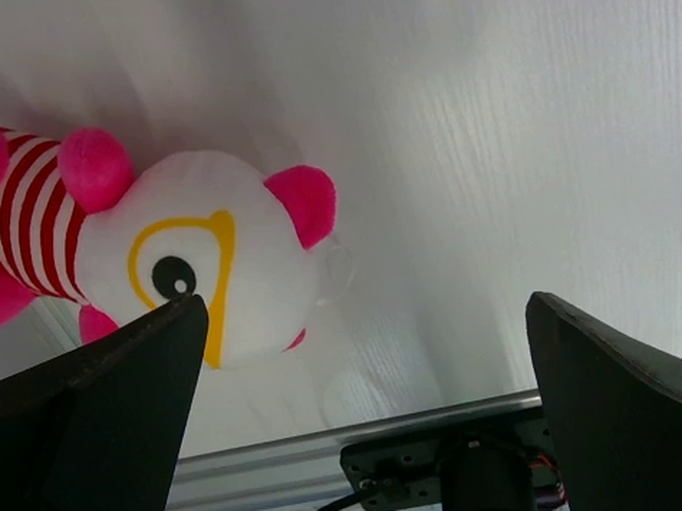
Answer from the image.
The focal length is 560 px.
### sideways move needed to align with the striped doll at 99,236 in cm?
I'd say 12.0 centimeters left.

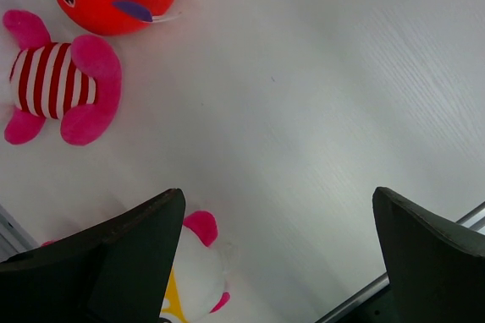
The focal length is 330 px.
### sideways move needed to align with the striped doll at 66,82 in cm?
I'd say 20.5 centimeters left.

